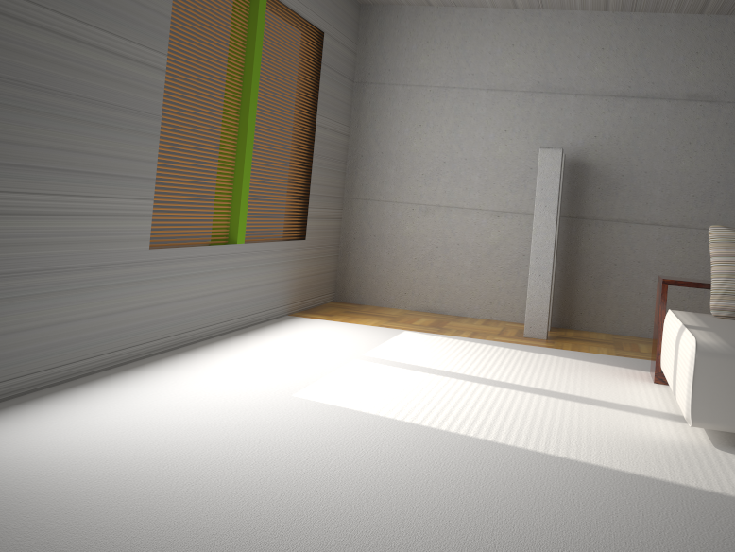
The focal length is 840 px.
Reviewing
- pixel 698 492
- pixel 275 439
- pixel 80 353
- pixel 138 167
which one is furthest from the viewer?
pixel 138 167

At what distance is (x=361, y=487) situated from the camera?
3212 millimetres

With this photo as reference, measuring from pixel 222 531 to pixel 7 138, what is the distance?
208 centimetres

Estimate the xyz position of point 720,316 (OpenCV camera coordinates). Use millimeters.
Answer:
(2257, 256, 5325)

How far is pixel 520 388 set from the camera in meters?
5.23

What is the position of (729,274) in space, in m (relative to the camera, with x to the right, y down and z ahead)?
(2.35, -0.01, 5.37)

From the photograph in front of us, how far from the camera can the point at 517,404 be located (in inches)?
189

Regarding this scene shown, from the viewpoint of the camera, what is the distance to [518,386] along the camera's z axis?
5.29m

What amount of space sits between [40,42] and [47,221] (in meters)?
0.86

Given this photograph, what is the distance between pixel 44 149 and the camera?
13.1 ft

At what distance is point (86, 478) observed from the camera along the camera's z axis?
3.07 m

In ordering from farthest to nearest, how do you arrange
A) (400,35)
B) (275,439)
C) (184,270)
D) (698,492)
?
1. (400,35)
2. (184,270)
3. (275,439)
4. (698,492)

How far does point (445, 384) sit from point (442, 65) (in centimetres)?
428

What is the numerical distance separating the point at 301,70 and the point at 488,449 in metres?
4.91

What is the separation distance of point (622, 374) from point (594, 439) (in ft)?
6.42

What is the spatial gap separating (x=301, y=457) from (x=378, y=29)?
237 inches

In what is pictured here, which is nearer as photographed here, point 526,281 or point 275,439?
point 275,439

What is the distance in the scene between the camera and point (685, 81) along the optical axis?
7780 millimetres

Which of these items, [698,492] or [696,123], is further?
[696,123]

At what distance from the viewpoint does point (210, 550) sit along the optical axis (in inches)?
101

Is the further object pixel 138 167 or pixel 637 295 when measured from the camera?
pixel 637 295

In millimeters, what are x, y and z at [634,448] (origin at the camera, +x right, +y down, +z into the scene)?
(1277, 819, 4058)

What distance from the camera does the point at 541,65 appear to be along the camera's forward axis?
8126mm
